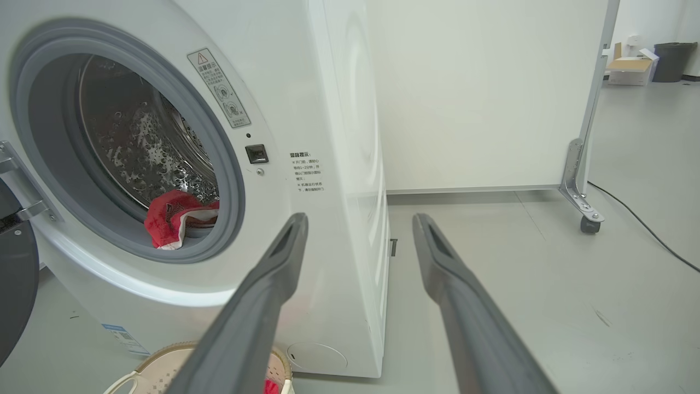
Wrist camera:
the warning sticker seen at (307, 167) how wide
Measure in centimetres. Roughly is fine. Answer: Probably around 3 cm.
